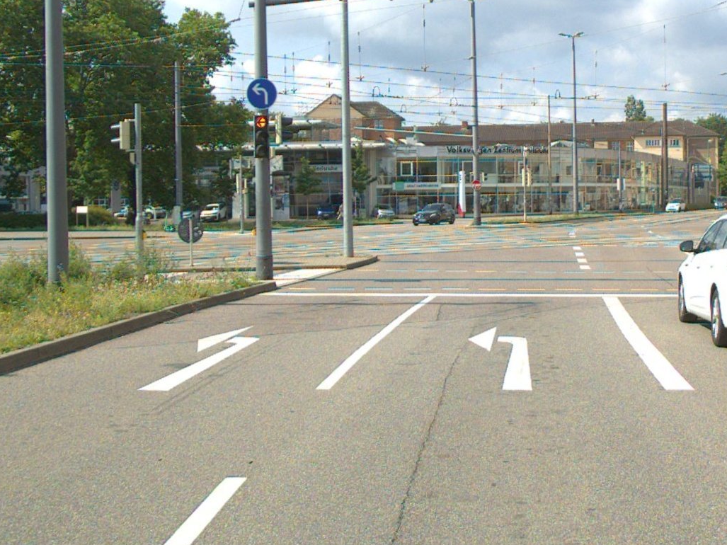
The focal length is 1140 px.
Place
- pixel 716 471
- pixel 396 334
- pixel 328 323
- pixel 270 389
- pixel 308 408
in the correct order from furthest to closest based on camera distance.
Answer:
1. pixel 328 323
2. pixel 396 334
3. pixel 270 389
4. pixel 308 408
5. pixel 716 471

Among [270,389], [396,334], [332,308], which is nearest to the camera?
[270,389]

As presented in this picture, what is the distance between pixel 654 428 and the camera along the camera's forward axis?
7.79 meters

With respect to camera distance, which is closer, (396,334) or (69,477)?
(69,477)

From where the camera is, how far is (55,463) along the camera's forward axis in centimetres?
694

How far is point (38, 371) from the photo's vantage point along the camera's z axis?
1070 centimetres

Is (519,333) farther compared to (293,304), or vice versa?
(293,304)

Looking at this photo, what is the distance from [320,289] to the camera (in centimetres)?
2063

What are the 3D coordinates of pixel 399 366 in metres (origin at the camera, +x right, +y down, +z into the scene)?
(0.34, 0.84, 10.83)

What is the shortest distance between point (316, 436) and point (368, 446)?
45cm

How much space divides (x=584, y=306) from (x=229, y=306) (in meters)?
5.29

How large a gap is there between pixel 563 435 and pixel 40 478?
3.27 m

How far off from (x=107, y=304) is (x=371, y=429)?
28.0 ft

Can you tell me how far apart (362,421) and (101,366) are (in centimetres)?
369

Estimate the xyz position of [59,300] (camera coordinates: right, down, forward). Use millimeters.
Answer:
(-3775, 322, 14856)

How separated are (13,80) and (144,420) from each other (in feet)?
236

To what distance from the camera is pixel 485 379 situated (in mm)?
10015

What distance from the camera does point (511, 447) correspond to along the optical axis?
285 inches

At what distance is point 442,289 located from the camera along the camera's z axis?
20.7m

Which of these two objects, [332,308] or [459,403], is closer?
[459,403]

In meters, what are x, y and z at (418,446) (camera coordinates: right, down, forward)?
(0.35, 1.05, 7.29)

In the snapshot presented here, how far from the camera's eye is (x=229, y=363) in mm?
11198

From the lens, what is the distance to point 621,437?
7.45 m
